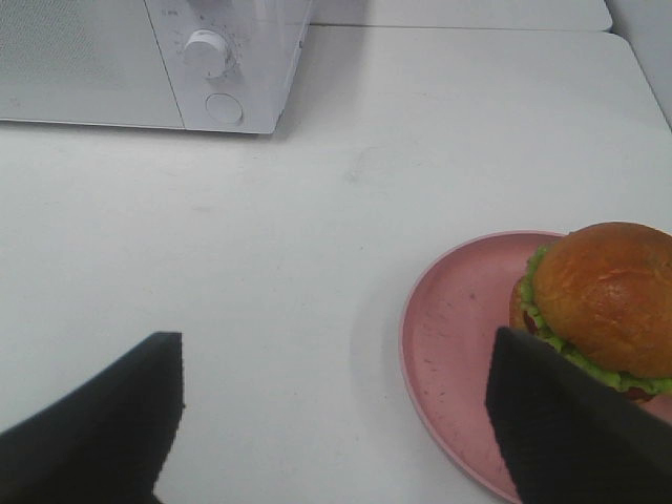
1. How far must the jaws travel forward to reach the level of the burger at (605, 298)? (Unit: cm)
16.7
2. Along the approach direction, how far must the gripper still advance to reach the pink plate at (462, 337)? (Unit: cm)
23.4
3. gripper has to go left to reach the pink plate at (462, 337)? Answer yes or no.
No
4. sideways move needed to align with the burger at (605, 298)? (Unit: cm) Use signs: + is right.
15.9
